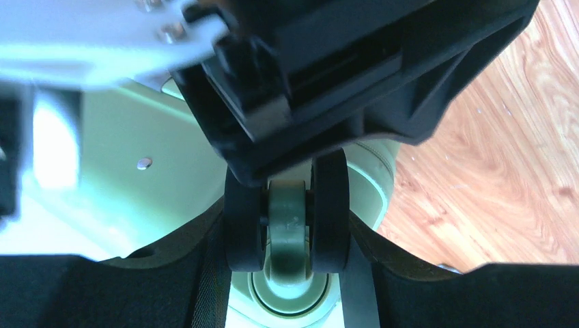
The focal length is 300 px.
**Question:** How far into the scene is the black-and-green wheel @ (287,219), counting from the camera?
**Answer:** 0.113m

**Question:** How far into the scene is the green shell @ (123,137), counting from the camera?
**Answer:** 0.213m

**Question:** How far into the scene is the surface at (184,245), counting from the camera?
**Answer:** 0.086m

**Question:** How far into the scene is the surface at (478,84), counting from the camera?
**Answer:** 0.278m

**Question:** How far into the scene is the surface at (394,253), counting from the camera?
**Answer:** 0.083m

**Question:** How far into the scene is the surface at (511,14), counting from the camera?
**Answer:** 0.083m

